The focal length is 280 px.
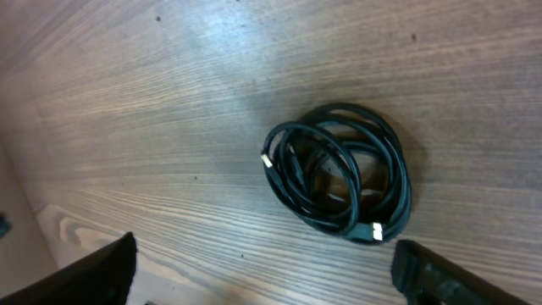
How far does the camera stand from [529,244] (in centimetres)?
18.1

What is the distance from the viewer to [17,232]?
66.8cm

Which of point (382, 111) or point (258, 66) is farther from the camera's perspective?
point (258, 66)

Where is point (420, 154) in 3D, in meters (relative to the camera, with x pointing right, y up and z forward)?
(0.110, -0.002, 0.198)

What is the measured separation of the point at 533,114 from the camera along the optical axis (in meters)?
0.161

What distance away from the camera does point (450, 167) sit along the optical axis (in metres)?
0.190

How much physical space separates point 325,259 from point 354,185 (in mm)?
119

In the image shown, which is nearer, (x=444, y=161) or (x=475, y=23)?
(x=475, y=23)

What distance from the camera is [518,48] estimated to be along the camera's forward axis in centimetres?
15.5

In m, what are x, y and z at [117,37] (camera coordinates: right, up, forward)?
(-0.181, 0.137, 0.326)

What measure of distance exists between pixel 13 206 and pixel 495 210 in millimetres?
913

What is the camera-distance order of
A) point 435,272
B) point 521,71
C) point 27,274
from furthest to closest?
point 27,274 > point 521,71 > point 435,272

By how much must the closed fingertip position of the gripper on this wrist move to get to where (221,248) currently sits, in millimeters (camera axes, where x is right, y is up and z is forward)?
(-59, -88, 252)

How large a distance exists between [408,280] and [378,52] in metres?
0.155

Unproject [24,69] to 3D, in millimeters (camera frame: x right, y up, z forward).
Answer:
(-426, 143, 475)

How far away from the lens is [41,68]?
1.453 ft

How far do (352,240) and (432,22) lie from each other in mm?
165

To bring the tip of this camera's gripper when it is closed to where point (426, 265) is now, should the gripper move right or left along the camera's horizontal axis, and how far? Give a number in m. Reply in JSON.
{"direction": "right", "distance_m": 0.046}

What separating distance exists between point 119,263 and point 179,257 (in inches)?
13.83

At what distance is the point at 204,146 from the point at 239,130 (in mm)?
54

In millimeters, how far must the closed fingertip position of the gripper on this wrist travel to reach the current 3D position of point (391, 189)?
136

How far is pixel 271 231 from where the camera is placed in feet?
0.966

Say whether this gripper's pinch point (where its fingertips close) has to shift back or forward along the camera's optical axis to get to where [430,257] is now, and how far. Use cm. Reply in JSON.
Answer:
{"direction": "back", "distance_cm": 1.7}

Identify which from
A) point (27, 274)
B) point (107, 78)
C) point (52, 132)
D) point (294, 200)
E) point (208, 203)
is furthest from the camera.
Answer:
point (27, 274)

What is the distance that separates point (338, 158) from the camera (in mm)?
194

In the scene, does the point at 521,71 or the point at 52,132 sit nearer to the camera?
the point at 521,71

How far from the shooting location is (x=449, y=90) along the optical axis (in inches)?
6.99
